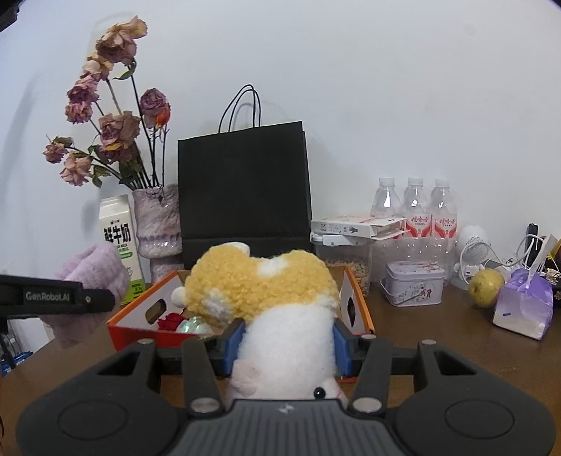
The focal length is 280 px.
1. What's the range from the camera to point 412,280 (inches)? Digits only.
17.1
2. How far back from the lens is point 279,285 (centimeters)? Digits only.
14.2
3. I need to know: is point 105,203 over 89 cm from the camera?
No.
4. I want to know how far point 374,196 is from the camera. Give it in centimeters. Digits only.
55.7
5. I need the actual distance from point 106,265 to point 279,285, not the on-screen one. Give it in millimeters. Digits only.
159
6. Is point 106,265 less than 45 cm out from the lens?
Yes.
